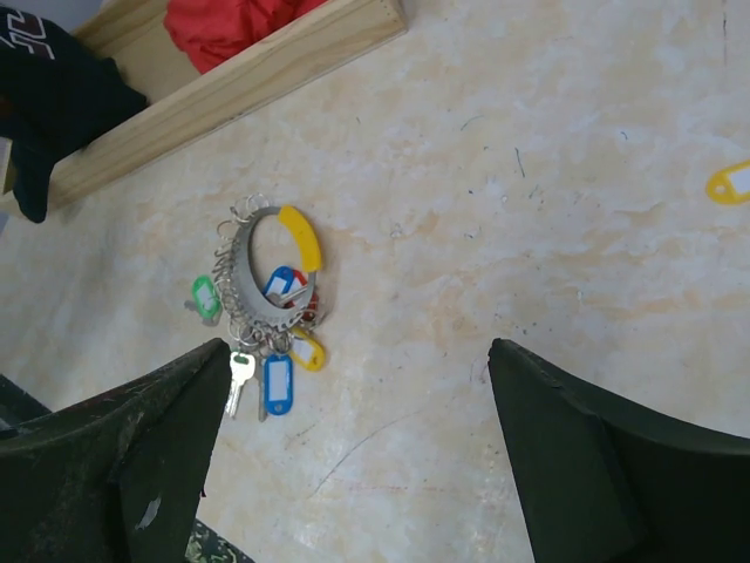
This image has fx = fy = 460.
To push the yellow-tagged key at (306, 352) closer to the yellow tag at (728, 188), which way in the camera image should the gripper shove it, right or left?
Right
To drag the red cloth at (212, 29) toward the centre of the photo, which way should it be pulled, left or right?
Right
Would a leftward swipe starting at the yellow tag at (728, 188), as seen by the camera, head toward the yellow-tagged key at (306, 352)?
Yes
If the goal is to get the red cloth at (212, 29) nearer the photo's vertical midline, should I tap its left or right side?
Left
